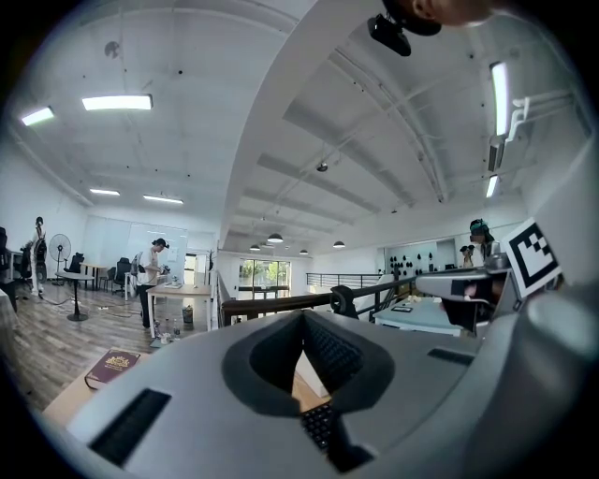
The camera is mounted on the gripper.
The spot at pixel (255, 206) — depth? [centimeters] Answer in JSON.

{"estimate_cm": 516.7}

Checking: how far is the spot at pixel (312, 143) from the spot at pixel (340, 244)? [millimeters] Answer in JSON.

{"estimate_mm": 4265}

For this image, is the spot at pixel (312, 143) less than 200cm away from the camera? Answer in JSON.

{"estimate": false}

